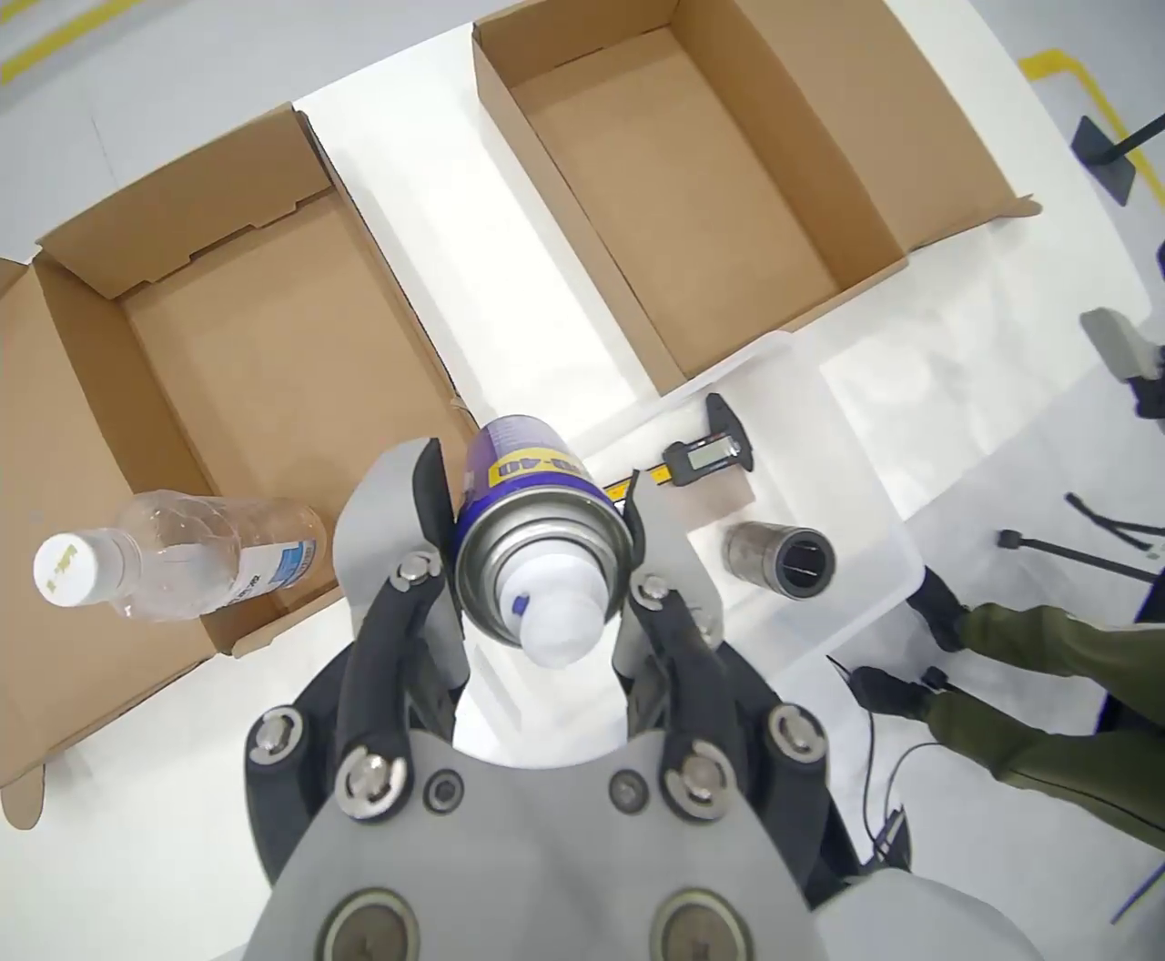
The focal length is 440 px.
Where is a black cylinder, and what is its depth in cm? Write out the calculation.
Position in the image: (779, 561)
Opposite edges: (773, 591), (782, 525)
Size in the image = sqrt((782 - 773)^2 + (591 - 525)^2) = 67 px
True size: about 4.8 cm
Depth = focal length * true size / size in the image = 440 * 4.8 / 67 = 31.5 cm
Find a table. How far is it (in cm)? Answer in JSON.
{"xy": [545, 271], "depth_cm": 36.9}
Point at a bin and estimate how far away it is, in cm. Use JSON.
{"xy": [878, 520], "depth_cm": 29.4}
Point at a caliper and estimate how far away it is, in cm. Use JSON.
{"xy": [706, 450], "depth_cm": 35.5}
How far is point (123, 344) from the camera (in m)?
0.32
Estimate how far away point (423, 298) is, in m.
0.36
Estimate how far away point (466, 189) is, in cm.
36.5
